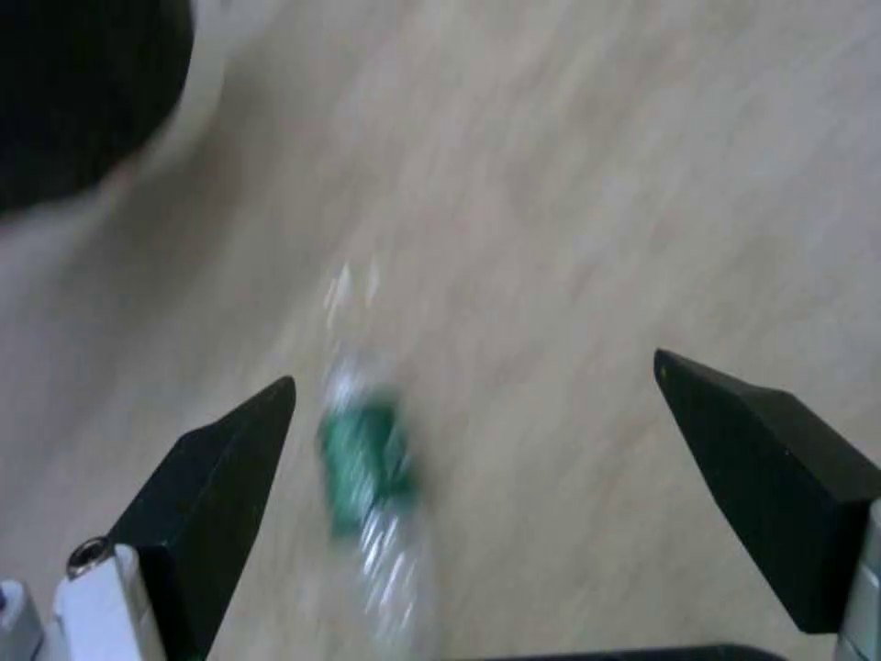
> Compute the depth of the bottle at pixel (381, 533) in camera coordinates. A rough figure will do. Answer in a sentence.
That's 0.32 m.
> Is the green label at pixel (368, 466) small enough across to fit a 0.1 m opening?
Yep
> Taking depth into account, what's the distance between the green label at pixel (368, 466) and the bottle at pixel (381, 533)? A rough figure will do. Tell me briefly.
Around 0.04 m, point to point.
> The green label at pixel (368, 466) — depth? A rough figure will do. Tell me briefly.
About 0.32 m.
